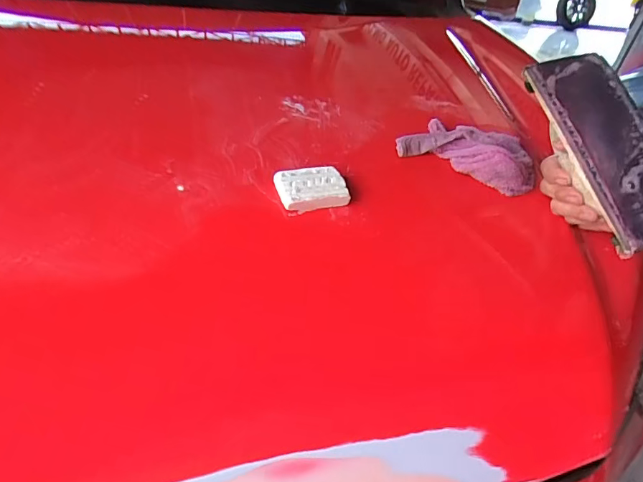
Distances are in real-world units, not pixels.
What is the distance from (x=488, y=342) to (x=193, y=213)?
0.40m

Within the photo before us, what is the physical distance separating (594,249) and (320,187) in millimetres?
355

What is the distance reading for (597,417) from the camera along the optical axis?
0.54 meters

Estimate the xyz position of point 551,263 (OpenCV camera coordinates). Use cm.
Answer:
(28.5, 2.8, 53.7)

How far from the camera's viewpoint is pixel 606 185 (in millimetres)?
435

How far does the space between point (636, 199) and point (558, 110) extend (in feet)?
0.39

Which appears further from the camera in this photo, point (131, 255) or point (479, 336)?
point (479, 336)

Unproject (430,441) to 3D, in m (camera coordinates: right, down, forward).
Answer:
(0.091, 0.168, 0.363)

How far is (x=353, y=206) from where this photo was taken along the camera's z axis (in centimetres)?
45.9

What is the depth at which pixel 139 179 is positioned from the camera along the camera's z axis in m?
0.44

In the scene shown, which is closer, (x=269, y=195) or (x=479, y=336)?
(x=269, y=195)

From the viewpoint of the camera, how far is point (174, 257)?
39.6 centimetres

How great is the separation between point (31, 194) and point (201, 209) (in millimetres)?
158

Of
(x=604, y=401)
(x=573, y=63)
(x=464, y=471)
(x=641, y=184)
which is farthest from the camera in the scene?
(x=604, y=401)

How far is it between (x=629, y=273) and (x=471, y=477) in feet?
1.11

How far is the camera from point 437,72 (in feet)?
6.44

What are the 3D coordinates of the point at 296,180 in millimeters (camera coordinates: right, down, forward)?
(-25, -62, 444)

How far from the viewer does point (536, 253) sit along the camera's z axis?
53.9 centimetres

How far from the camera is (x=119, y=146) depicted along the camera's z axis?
0.46m

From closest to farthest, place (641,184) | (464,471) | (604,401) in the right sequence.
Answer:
(464,471)
(641,184)
(604,401)

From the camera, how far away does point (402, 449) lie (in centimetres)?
35.4

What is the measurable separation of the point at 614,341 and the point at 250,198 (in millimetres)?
484

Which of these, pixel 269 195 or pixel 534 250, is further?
pixel 534 250
